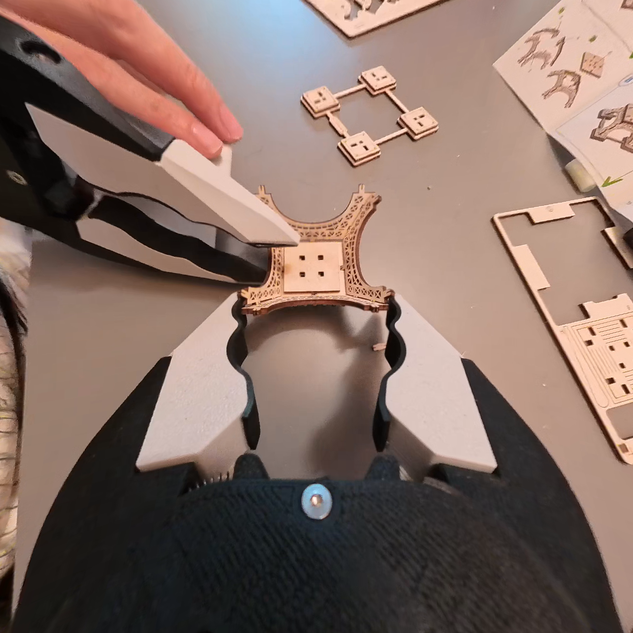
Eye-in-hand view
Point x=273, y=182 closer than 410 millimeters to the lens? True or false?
true
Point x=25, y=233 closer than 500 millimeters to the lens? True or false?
true
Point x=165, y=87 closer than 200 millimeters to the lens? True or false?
true
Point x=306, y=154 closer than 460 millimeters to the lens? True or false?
true
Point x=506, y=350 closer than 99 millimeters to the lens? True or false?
false
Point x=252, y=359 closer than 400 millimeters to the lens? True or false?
true
